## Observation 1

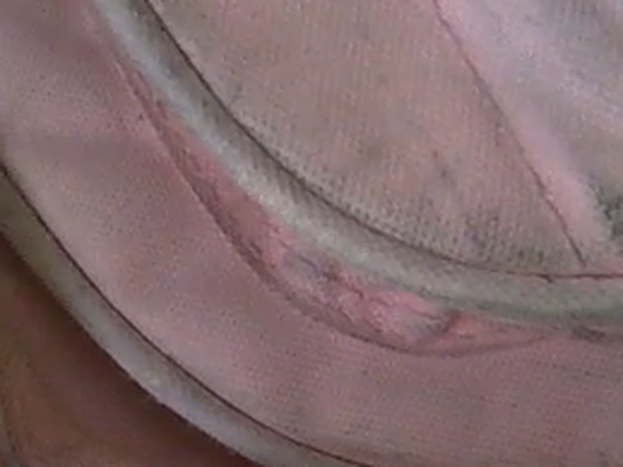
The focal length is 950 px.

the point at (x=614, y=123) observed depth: 11.1 cm
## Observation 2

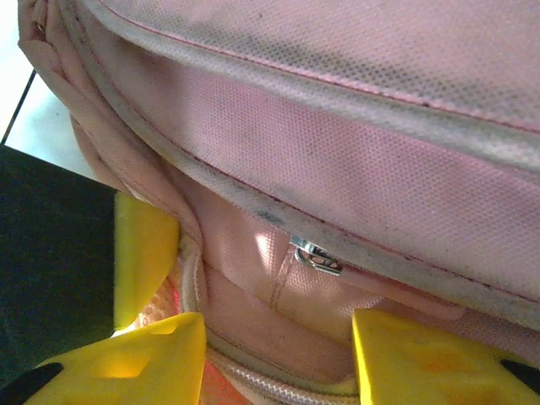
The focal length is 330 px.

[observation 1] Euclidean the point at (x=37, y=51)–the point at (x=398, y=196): 5.1 cm
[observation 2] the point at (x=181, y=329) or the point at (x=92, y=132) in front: The point at (x=181, y=329)
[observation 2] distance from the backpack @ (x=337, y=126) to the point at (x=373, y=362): 4.9 cm
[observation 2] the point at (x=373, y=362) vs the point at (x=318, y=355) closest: The point at (x=373, y=362)
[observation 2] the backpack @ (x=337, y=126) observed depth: 6.9 cm
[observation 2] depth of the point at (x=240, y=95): 8.1 cm
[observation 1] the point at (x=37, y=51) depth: 12.5 cm
